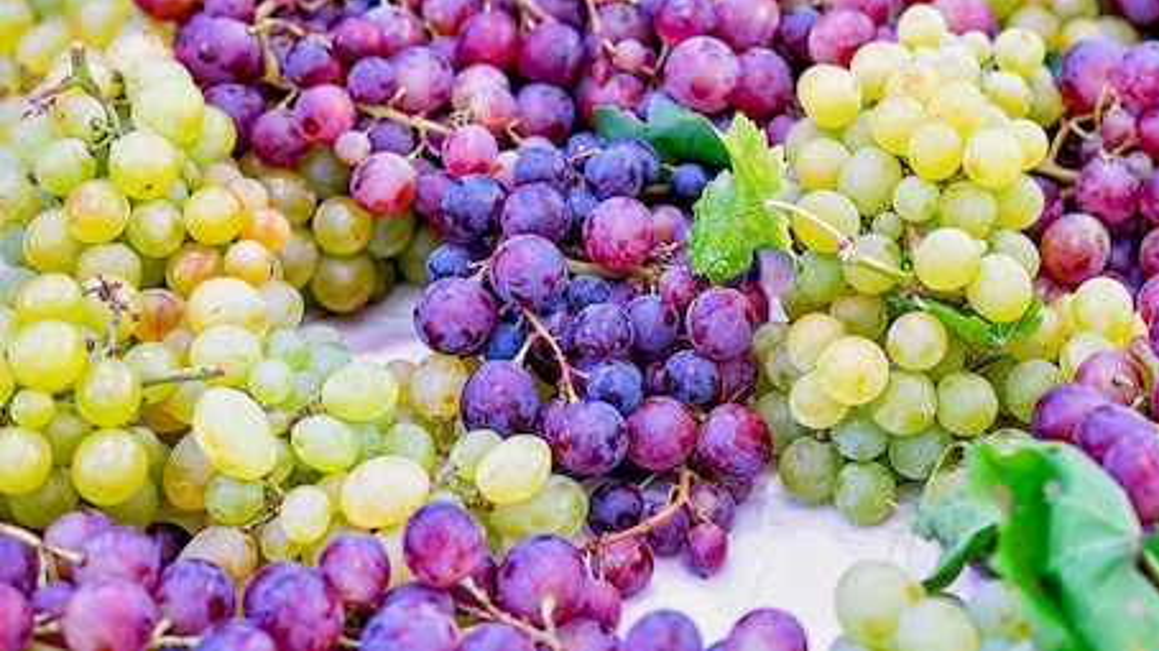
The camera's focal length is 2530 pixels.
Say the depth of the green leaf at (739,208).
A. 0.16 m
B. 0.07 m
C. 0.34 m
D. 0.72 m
D
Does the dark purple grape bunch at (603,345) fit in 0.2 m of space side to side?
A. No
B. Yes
B
